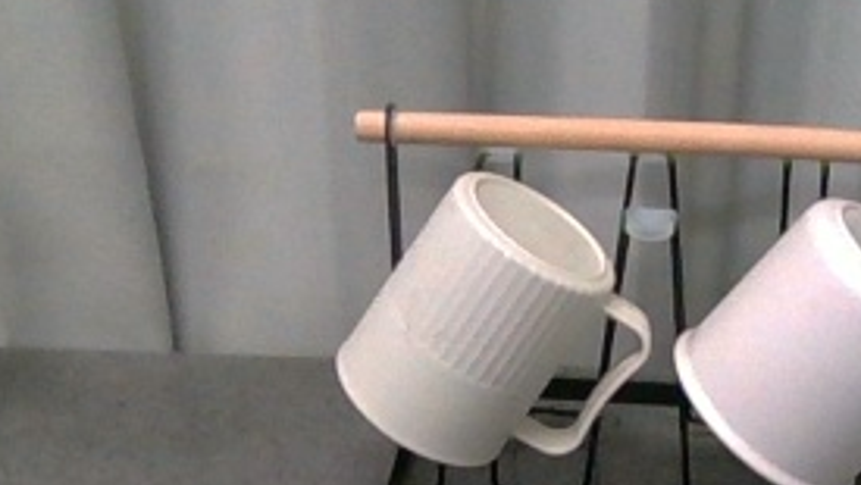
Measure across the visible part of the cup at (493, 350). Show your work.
True size ≈ 11.4 cm
Edge pixels: (420, 454), (580, 227)
Apparent size = √((580 - 420)² + (454 - 227)²) = 278 px
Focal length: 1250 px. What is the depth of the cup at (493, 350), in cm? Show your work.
Distance = focal length × true size / apparent size = 1250 × 11.4 / 278 = 51.3 cm
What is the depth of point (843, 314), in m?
0.46
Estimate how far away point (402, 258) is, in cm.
53.8
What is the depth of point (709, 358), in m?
0.50
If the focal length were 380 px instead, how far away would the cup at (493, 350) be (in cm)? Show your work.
Distance = focal length × true size / apparent size = 380 × 11.4 / 278 = 15.6 cm
